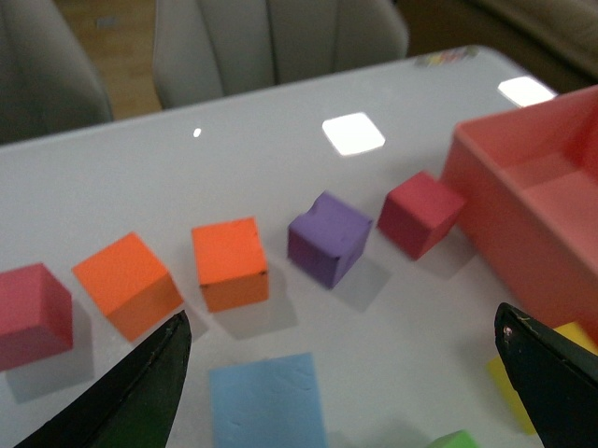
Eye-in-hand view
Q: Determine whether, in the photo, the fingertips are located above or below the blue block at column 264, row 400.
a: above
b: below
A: a
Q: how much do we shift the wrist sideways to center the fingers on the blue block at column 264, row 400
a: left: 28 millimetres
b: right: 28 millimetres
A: a
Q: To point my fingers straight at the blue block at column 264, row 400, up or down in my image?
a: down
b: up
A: a
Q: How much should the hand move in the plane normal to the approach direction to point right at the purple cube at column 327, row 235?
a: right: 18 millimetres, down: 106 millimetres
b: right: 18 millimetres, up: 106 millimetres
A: a
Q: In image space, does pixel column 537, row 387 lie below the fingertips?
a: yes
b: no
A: a
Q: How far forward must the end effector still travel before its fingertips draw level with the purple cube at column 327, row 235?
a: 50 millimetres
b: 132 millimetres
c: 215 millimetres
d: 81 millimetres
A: c
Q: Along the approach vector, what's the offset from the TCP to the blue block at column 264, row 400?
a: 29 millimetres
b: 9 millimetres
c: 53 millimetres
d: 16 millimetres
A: c
